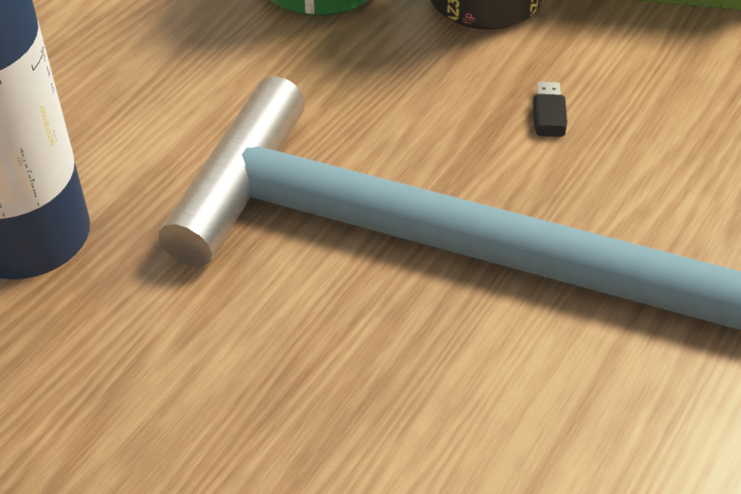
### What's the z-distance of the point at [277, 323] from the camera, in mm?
504

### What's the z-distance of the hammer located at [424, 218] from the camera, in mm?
517

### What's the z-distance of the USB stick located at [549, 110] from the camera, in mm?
587

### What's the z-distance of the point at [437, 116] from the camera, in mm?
596

